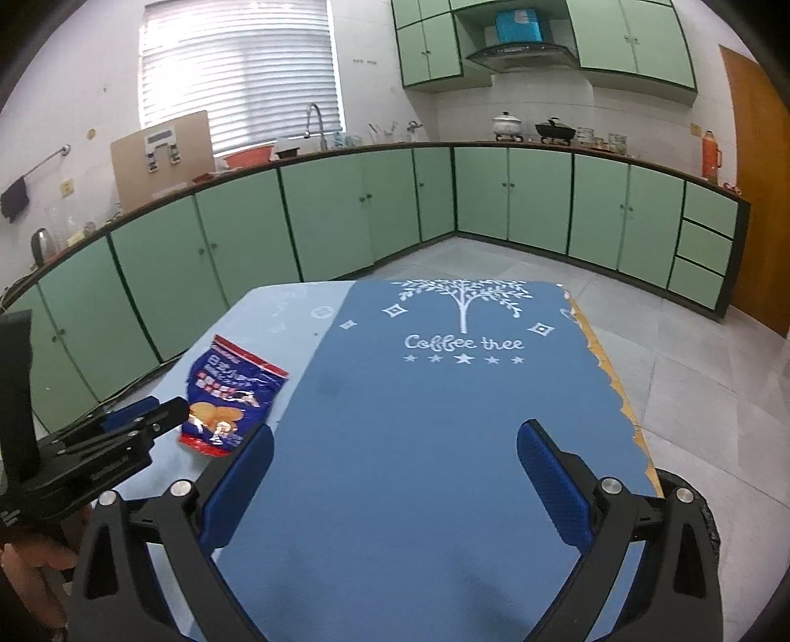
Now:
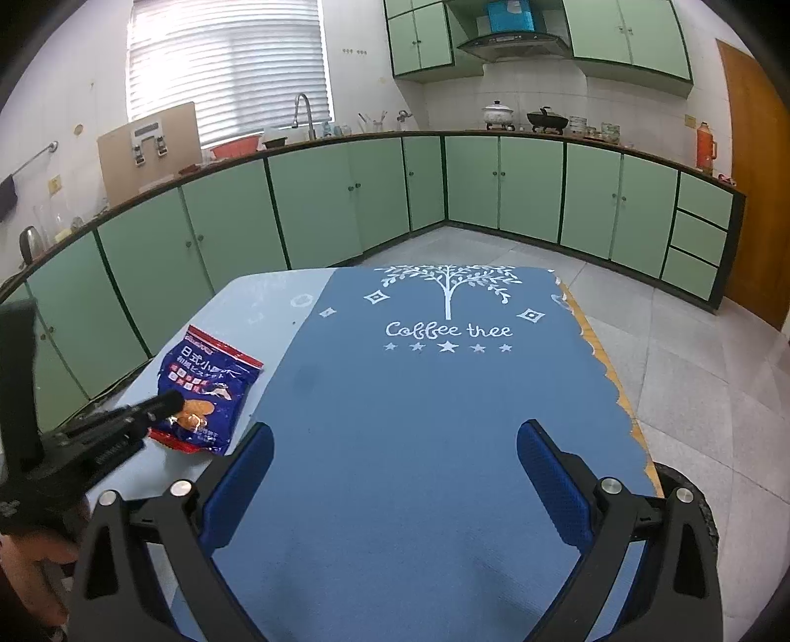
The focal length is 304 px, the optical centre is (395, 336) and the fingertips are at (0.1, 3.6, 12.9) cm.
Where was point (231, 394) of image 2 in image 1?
[259, 402]
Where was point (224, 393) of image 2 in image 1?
[252, 401]
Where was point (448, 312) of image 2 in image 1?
[463, 325]
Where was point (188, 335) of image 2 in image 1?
[215, 344]
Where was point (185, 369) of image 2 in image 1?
[212, 377]
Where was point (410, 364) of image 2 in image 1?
[426, 376]
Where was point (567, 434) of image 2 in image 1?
[574, 440]
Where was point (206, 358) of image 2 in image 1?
[233, 367]
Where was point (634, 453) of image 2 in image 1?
[636, 457]
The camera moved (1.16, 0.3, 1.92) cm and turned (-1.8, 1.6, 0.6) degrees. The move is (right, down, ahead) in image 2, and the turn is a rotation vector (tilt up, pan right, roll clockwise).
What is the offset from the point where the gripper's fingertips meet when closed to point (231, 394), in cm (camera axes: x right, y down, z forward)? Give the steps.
Match in image 1: (259, 402)
Lens distortion: too large to triangulate
Depth by eye ≈ 24.1 cm
Right of the camera ≈ -14.7 cm
Down from the camera ≈ 5.2 cm
From the fingertips = (right, down, depth) − fingertips = (-14.7, 5.2, 24.1) − (0.1, 3.6, 12.9) = (-14.8, 1.6, 11.2) cm
Between the fingers? no
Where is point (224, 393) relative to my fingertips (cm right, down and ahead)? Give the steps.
Match in image 1: (252, 401)
Lens distortion: too large to triangulate
Depth by eye ≈ 23.7 cm
Right of the camera ≈ -15.3 cm
Down from the camera ≈ 5.1 cm
From the fingertips = (right, down, depth) − fingertips = (-15.3, 5.1, 23.7) − (0.1, 3.6, 12.9) = (-15.4, 1.5, 10.8) cm
Between the fingers? no
